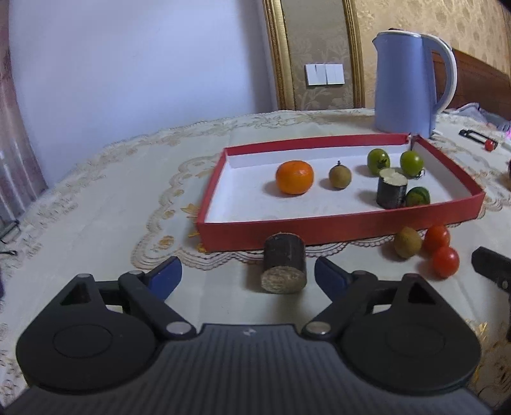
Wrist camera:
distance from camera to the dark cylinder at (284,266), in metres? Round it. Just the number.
0.14
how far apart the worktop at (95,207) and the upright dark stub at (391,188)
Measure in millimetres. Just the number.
415
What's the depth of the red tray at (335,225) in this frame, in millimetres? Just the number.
187
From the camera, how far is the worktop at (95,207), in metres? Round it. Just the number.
0.33
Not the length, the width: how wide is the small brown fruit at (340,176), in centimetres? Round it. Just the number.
3
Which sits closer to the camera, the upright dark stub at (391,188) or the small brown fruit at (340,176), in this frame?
upright dark stub
